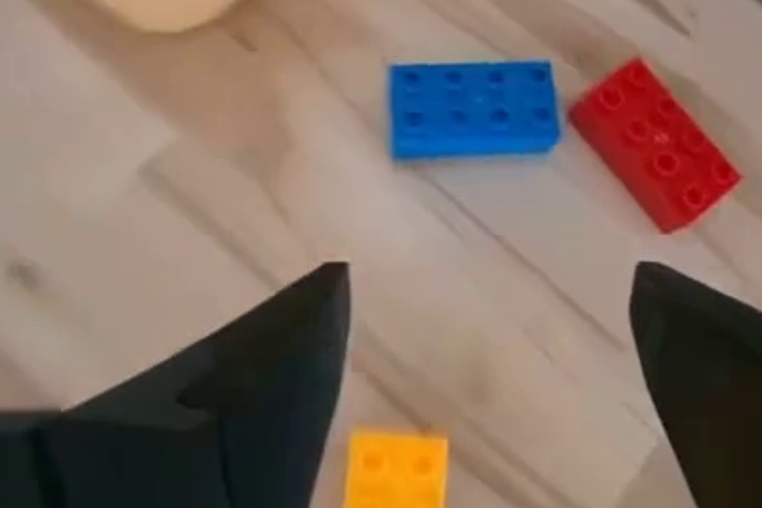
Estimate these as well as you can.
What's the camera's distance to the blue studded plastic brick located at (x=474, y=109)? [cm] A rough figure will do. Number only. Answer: 23
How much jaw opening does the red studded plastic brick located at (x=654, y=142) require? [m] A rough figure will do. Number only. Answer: 0.04
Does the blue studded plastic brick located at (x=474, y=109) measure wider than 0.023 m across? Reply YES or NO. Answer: YES
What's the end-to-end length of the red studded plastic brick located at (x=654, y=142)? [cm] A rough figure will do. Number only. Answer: 6
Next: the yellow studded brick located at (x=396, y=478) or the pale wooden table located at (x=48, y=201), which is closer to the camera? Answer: yellow studded brick
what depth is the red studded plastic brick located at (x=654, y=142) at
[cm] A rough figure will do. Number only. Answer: 24
